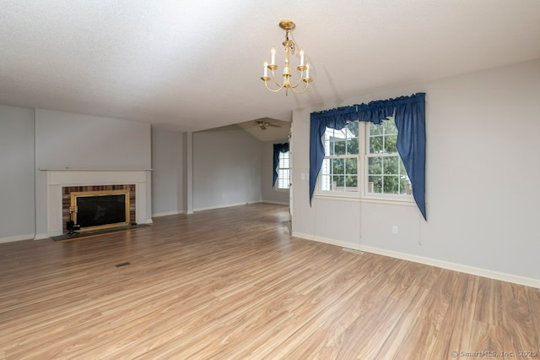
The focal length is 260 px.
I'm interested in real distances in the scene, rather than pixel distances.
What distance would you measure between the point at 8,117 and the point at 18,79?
2122 mm

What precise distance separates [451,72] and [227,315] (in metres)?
3.80

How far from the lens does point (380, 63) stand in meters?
3.00

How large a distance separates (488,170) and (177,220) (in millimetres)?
6442

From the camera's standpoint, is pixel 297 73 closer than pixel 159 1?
No

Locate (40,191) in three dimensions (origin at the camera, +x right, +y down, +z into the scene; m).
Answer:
(-4.48, 0.22, 5.06)

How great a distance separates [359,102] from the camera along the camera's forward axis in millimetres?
4227

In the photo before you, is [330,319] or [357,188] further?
[357,188]

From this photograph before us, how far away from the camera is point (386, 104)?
386 cm

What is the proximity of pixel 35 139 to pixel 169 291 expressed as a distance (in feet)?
14.9

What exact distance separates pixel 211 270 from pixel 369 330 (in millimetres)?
2027

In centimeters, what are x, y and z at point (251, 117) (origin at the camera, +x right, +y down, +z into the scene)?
(-42, -140, 579)

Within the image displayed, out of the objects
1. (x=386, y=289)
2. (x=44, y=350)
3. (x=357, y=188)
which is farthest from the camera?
(x=357, y=188)

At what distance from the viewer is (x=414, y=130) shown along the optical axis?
3.62 meters

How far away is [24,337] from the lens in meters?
1.99

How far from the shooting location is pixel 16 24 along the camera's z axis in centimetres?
217

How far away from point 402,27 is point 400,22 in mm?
86

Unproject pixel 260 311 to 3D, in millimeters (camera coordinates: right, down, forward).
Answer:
(-88, 1196, 2371)

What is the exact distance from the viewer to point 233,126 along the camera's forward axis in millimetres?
8914

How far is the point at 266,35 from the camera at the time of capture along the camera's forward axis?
234 centimetres

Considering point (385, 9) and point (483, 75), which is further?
point (483, 75)

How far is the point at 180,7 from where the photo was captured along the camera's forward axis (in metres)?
1.96

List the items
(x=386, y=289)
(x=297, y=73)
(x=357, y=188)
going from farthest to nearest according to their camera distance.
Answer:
(x=357, y=188), (x=297, y=73), (x=386, y=289)
